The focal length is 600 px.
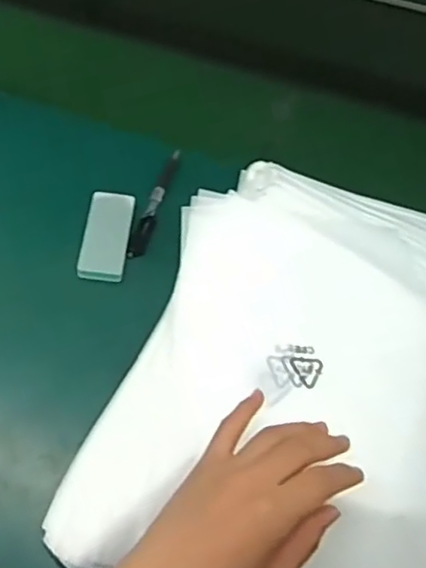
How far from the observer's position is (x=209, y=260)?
0.523 meters

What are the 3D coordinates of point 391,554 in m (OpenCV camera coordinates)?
(0.116, 0.175, 0.448)

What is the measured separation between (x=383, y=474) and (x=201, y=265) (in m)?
0.203

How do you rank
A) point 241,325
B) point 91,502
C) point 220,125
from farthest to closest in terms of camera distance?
point 220,125
point 241,325
point 91,502

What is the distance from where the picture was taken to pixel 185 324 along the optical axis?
49.8 cm

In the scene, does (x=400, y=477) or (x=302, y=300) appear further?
(x=302, y=300)

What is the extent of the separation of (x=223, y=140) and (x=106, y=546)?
0.520 metres

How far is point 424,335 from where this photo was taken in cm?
51.3

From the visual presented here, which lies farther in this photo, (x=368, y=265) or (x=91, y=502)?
(x=368, y=265)

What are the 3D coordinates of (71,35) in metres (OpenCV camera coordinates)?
(-0.205, -0.362, 0.811)

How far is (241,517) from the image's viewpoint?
34.3 centimetres

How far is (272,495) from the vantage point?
0.348 metres

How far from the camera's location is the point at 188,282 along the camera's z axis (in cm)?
51.5

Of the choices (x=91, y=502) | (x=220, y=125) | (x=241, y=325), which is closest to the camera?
(x=91, y=502)

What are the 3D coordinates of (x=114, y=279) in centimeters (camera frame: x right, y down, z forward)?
(-9.2, -0.7, 54.9)

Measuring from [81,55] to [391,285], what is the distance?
55.2cm

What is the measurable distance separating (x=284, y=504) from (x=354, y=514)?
118mm

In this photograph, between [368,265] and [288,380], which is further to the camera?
[368,265]

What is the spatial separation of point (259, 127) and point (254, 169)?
0.560 feet

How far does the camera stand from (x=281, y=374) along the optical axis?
48.1 cm

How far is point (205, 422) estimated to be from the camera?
1.508 ft

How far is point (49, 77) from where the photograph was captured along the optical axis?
0.831 metres

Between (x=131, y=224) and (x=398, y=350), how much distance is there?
0.849ft
